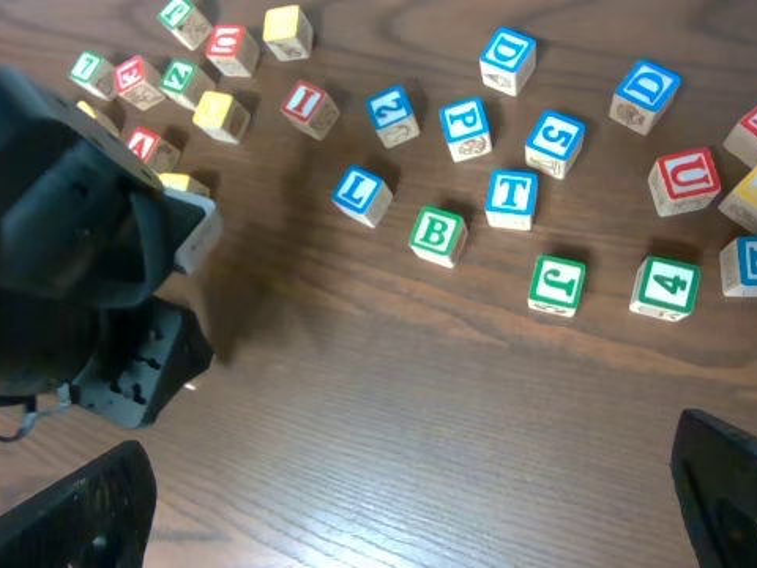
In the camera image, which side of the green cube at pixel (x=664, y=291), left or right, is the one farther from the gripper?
right
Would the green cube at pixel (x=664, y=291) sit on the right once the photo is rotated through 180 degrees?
no
